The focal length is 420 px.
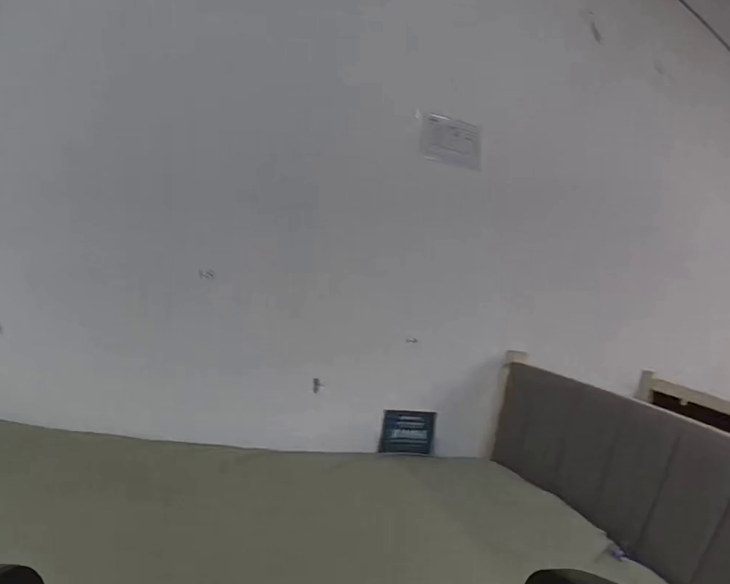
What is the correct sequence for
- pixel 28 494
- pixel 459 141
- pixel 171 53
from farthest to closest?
1. pixel 459 141
2. pixel 171 53
3. pixel 28 494

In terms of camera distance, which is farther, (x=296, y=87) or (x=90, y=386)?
(x=296, y=87)

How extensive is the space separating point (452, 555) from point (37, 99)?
1.582 m

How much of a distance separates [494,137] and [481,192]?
0.683 ft

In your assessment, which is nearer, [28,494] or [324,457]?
[28,494]

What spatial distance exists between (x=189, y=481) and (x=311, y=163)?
0.893m

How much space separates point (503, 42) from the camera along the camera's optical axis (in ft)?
4.439

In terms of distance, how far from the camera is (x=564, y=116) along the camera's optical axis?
1419 mm

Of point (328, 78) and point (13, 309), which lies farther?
point (328, 78)

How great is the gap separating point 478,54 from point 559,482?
1356 mm

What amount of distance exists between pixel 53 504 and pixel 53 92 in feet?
3.752

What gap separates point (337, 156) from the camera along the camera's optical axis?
1.176 meters

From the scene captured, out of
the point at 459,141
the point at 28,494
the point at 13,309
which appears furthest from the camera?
the point at 459,141

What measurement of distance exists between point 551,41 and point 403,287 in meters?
1.226

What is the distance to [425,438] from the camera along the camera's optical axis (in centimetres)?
125.6

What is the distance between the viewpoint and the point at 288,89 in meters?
1.135

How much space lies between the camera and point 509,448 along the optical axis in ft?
3.742

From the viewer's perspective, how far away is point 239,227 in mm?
1094

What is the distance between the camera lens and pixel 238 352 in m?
1.090

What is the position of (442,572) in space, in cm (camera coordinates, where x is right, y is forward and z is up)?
(14.9, 58.1, -45.5)

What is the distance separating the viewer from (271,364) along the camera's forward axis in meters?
1.117

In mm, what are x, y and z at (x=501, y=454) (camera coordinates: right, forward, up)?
(431, 1164, -470)

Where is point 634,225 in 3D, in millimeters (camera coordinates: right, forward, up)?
(1122, 1524, 318)
